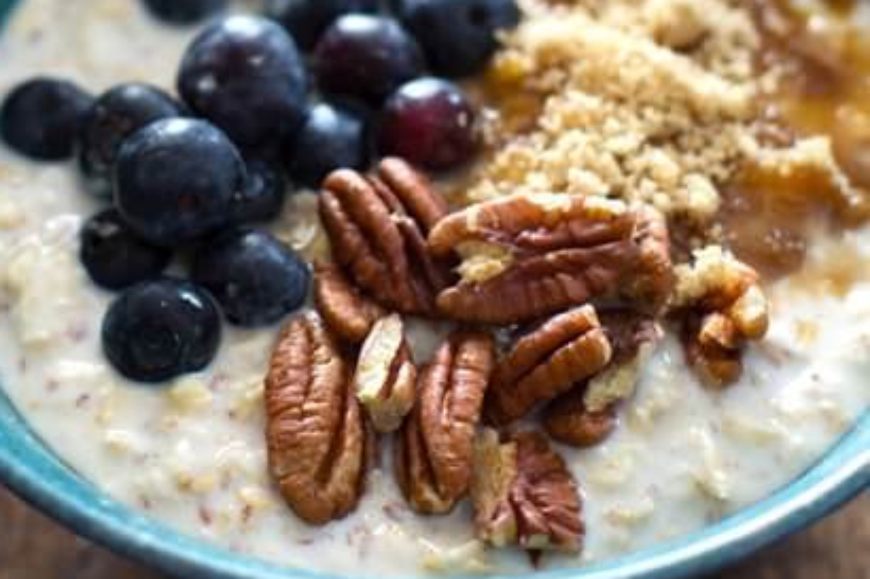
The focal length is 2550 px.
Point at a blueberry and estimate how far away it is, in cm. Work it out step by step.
Pixel: (245, 79)
Edges: (198, 37), (296, 126)
Size in the image = √((296 − 198)² + (126 − 37)²) = 132 px
Actual size ≈ 1.7 cm
Distance from the camera = focal length × actual size ÷ size in the image = 2550 × 1.7 ÷ 132 = 32.8 cm
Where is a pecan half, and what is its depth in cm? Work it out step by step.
Pixel: (550, 255)
Edges: (433, 255), (669, 247)
Size in the image = √((669 − 433)² + (255 − 247)²) = 236 px
Actual size ≈ 2.9 cm
Distance from the camera = focal length × actual size ÷ size in the image = 2550 × 2.9 ÷ 236 = 31.3 cm
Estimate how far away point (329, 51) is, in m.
0.33
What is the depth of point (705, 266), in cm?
31.0
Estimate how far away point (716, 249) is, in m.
0.31
